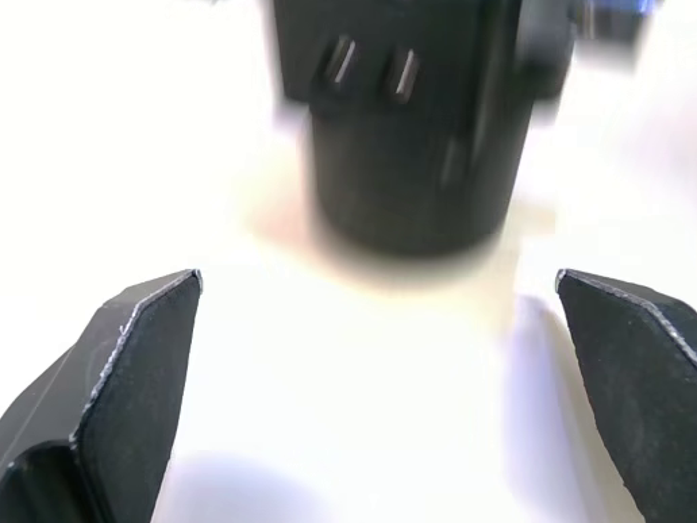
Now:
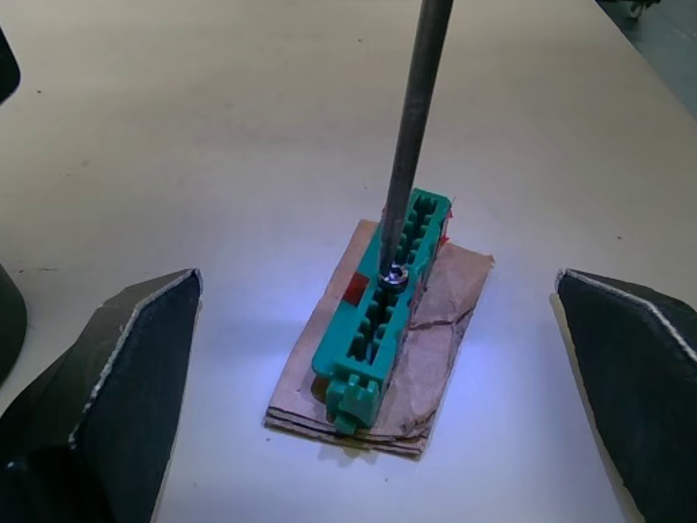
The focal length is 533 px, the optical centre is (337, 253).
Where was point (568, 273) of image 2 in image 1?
on the gripper
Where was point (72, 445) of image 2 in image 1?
on the gripper
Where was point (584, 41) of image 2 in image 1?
out of view
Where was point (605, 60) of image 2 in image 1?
out of view
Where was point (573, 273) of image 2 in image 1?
on the gripper
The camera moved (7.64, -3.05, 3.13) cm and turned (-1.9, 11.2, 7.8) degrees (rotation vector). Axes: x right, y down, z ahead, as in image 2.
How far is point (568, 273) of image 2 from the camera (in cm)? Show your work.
In image 1: it moves with the camera, so can't triangulate
Depth ≈ 10.2 cm
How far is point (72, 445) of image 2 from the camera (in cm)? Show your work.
In image 1: it moves with the camera, so can't triangulate
Depth ≈ 5.6 cm
